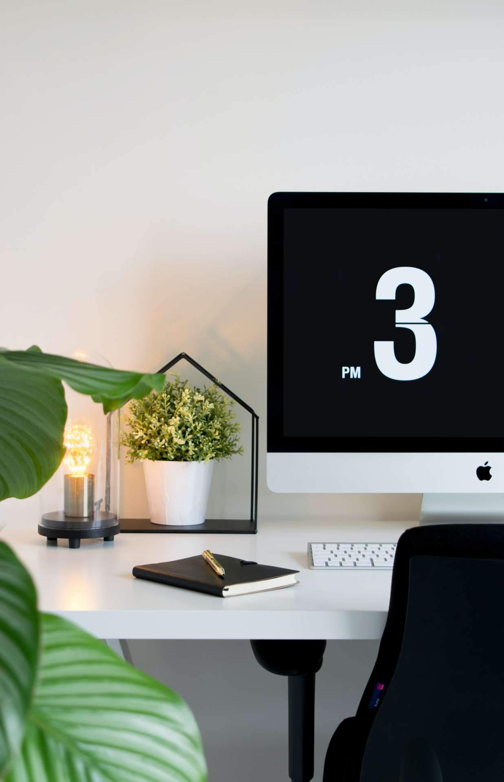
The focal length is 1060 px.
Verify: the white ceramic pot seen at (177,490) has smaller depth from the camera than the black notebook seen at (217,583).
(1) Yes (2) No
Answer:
2
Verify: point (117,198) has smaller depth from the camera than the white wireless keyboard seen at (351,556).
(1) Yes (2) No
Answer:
2
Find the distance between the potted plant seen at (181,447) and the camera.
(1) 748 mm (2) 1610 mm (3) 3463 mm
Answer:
2
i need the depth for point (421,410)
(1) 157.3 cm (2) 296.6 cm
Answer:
1
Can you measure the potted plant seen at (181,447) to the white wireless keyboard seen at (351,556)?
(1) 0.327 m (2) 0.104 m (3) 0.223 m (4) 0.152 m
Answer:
1
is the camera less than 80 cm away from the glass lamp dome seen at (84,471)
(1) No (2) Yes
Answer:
1
